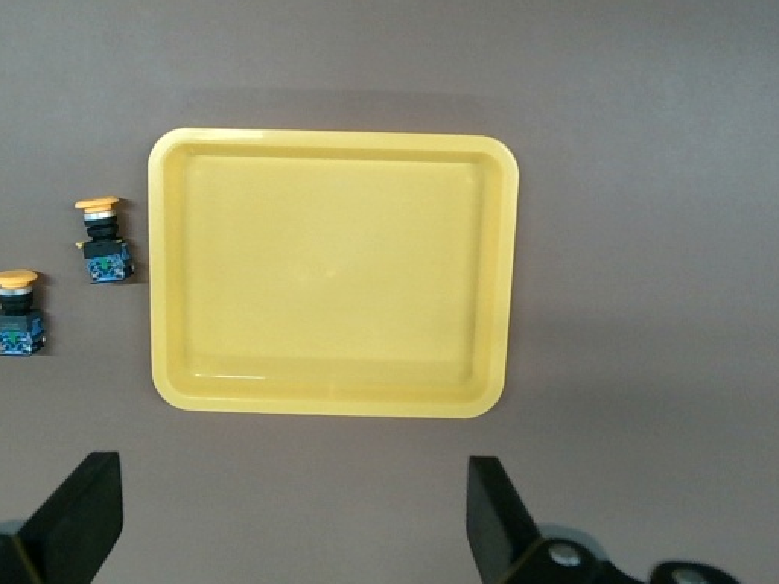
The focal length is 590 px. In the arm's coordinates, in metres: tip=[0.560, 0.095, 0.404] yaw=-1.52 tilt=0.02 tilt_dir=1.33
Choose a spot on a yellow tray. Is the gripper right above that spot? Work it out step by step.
Yellow tray: pixel (330, 268)
Spot straight below the gripper: (333, 272)
Error right in the picture ≈ -0.003 m
Error up in the picture ≈ 0.003 m
Picture right, in the arm's axes = (cos(yaw), sin(yaw)) = (cos(-1.52), sin(-1.52)) = (0.051, -0.999)
Picture up, in the arm's axes = (-sin(yaw), cos(yaw)) = (0.999, 0.051)
Move = error right * picture right + error up * picture up = -0.003 * (0.051, -0.999) + 0.003 * (0.999, 0.051) = (0.003, 0.003) m
New position = tip + move = (0.560, 0.095) + (0.003, 0.003) = (0.563, 0.098) m
Distance to move = sqrt(0.003^2 + 0.003^2) = 0.004 m
Lined up (within 0.02 m)? 0.004 < 0.02, so yes
